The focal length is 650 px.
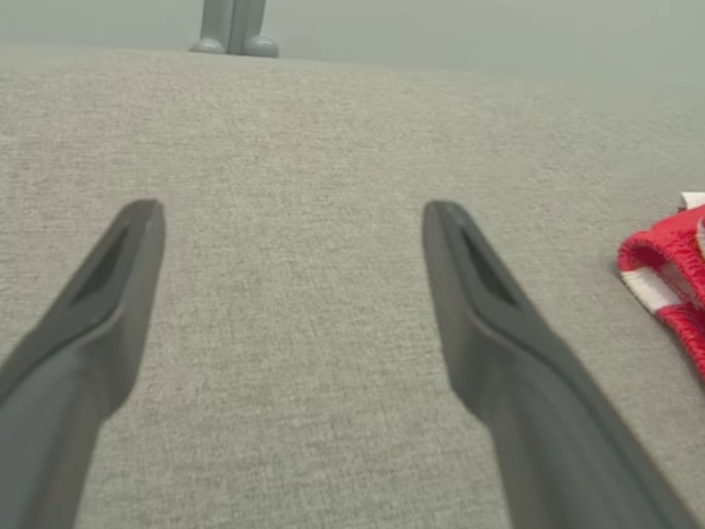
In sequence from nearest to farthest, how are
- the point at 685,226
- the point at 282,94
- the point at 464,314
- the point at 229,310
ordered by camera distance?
the point at 464,314, the point at 229,310, the point at 685,226, the point at 282,94

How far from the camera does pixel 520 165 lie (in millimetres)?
331

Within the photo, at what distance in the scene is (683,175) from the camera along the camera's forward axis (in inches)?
14.60

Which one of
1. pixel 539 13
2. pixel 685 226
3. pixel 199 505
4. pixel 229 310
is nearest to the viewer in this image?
pixel 199 505

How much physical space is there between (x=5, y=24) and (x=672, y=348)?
620mm

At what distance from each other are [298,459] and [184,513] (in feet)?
0.110

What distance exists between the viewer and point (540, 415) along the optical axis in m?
0.077

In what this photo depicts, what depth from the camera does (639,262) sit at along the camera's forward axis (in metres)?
0.275

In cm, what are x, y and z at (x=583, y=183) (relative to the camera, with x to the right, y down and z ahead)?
(11.4, -4.2, 33.1)

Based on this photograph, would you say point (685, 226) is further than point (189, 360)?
Yes

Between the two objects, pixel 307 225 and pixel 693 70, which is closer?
pixel 307 225

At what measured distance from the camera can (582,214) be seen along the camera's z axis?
1.005 feet

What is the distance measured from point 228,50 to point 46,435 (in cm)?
67.0

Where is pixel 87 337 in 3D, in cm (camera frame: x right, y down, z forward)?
(-3.1, 0.9, 7.5)

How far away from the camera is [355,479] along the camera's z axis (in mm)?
182

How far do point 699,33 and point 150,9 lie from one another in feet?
2.364

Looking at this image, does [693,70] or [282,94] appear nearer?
[282,94]

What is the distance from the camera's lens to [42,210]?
0.724 ft

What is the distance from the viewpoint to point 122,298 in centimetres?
8.1

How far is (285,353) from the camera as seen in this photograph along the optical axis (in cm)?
20.5

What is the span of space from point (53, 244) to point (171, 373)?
0.218ft

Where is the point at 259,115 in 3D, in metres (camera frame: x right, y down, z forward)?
(-0.046, -0.075, 0.311)

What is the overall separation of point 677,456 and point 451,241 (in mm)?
160
